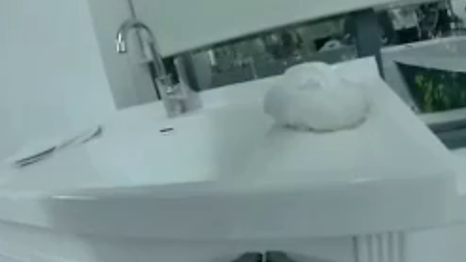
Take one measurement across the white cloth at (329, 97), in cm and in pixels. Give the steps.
Actual size ≈ 16.8 cm
Opposite edges: (265, 97), (370, 97)
Size in pixels = 370 − 265 = 105 px
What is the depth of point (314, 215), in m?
0.205
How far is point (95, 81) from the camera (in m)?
0.826
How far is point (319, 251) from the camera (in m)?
0.244
